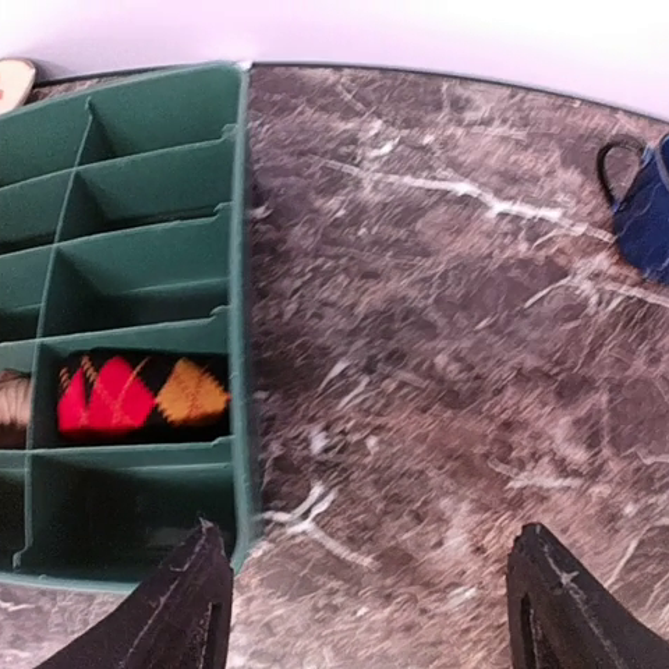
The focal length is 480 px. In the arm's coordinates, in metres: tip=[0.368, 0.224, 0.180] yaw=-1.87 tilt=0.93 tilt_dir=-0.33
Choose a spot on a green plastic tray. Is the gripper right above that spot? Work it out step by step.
Green plastic tray: pixel (127, 163)
Spot straight below the gripper: (357, 570)
Error right in the image ≈ -0.148 m
Error up in the image ≈ 0.219 m
Image right, in the arm's axes = (cos(yaw), sin(yaw)) = (cos(-1.87), sin(-1.87)) = (-0.295, -0.956)
Image up, in the arm's axes = (-sin(yaw), cos(yaw)) = (0.956, -0.295)
Move = error right * image right + error up * image up = -0.148 * (-0.295, -0.956) + 0.219 * (0.956, -0.295) = (0.253, 0.077) m
Goal = tip + move = (0.368, 0.224) + (0.253, 0.077) = (0.621, 0.301) m
Distance to move = sqrt(0.253^2 + 0.077^2) = 0.264 m
Lined up (within 0.02 m)? 0.264 >= 0.02, so no
